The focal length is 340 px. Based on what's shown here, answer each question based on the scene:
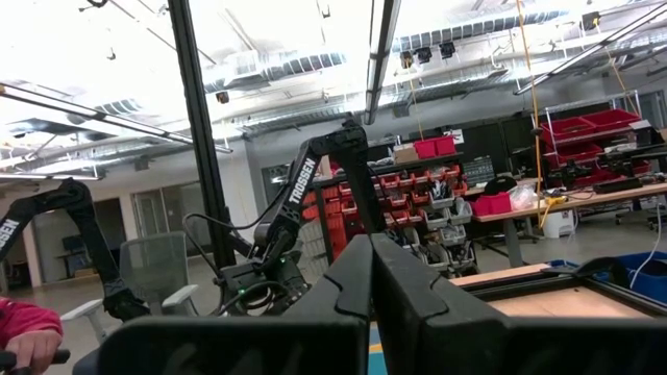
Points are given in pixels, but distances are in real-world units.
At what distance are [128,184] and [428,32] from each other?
14.622ft

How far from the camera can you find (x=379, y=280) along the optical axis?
87 millimetres

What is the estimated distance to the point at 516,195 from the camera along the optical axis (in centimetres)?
222.2

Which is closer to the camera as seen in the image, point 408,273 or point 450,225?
point 408,273

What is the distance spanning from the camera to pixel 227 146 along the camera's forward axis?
493.9 cm

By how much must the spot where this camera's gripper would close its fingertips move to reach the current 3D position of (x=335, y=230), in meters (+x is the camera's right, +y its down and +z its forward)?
(-0.002, 0.321, 2.712)

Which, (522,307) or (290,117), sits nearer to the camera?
(522,307)

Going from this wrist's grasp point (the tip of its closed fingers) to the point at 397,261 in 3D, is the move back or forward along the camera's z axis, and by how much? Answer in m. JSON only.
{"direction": "back", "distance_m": 0.025}

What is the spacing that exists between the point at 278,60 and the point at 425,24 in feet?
5.243

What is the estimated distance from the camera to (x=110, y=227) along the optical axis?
476.3 cm

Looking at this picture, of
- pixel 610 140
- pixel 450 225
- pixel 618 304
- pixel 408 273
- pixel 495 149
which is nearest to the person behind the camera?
pixel 408 273

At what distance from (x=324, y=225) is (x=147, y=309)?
2093 millimetres

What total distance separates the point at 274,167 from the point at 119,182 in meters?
2.248

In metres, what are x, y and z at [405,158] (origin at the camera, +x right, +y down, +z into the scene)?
(0.480, -0.207, 2.263)

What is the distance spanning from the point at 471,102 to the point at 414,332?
5.252m

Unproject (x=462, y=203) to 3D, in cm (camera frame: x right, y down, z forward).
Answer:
(84.6, 9.1, 222.8)

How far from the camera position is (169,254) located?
2.220m

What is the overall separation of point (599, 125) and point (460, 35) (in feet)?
5.877

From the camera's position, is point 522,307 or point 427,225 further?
point 427,225

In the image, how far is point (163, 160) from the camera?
489.3 centimetres

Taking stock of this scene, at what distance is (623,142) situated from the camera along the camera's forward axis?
360.6 centimetres

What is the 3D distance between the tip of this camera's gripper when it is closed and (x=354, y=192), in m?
0.608

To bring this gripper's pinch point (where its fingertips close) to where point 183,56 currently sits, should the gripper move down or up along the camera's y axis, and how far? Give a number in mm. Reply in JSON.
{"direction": "up", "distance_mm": 312}

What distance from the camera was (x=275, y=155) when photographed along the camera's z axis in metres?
4.930

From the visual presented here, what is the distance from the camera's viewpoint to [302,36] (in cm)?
352.3

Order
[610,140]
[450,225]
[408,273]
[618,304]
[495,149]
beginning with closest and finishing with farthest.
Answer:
[408,273]
[618,304]
[450,225]
[610,140]
[495,149]

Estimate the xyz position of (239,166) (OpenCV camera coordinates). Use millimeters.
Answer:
(-1376, -345, 4908)
